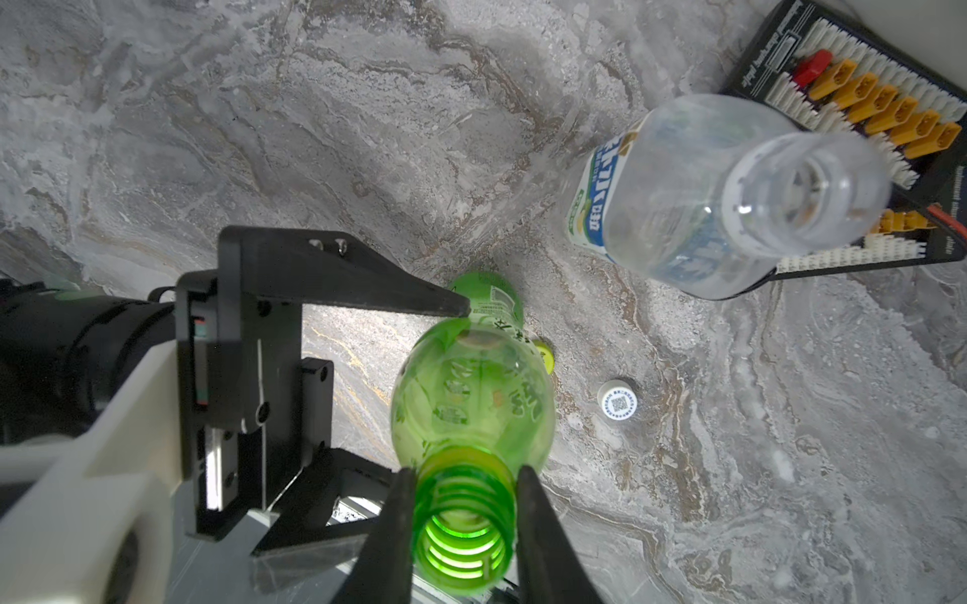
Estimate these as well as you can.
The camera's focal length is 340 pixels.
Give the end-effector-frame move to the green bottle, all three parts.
0.0 in to the right / 0.4 in up / 0.1 in back.

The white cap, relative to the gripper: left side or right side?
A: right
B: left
A

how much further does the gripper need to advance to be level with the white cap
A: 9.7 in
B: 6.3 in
B

